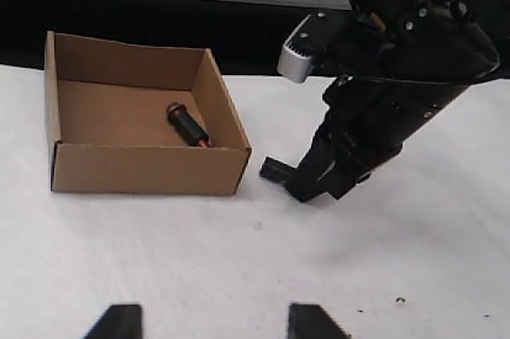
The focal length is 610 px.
Determine the physical width of the box. Answer: Roughly 15.4 cm.
What's the distance to the box from the camera position? Answer: 52.3 cm from the camera.
